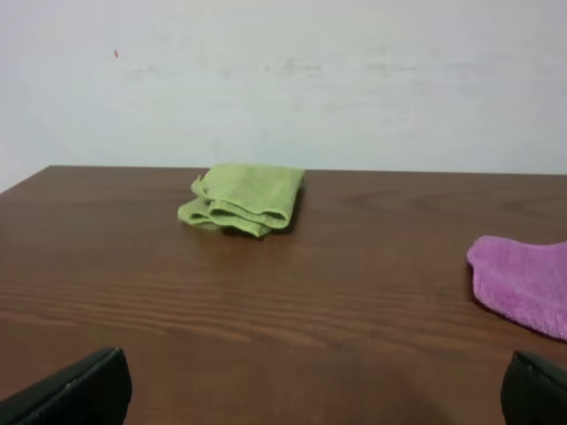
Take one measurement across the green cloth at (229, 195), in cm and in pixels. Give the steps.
Physical size ≈ 12.4 cm
Edge pixels: (193, 190), (294, 204)
Size in the image = √((294 − 193)² + (204 − 190)²) = 102 px
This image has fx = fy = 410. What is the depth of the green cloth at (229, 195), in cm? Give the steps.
Depth = focal length × physical size ÷ size in the image = 410 × 12.4 ÷ 102 = 49.8 cm
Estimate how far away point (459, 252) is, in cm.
42.7
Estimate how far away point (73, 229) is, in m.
0.508
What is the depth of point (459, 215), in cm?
49.5
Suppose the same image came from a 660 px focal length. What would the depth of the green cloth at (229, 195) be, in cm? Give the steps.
Depth = focal length × physical size ÷ size in the image = 660 × 12.4 ÷ 102 = 80.2 cm
